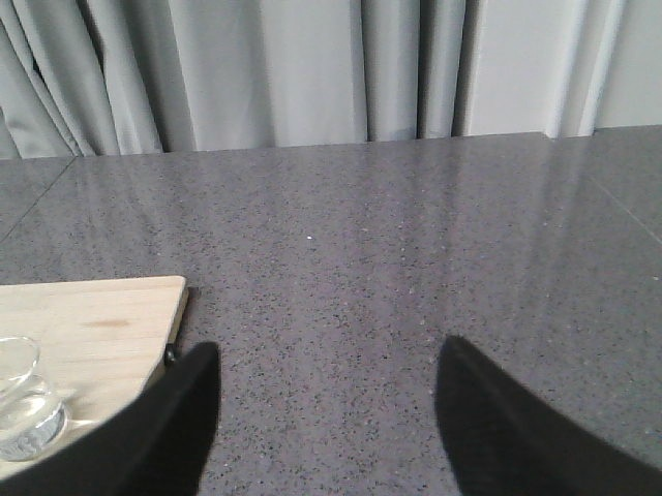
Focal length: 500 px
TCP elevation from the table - 0.199 m
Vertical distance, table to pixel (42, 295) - 0.017 m
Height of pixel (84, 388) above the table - 0.018 m
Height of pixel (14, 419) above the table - 0.041 m
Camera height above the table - 0.290 m
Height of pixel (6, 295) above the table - 0.017 m
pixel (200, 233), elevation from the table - 0.000 m
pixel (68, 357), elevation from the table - 0.017 m
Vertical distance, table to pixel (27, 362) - 0.064 m
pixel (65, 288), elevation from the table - 0.017 m
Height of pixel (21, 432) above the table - 0.034 m
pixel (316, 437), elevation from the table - 0.000 m
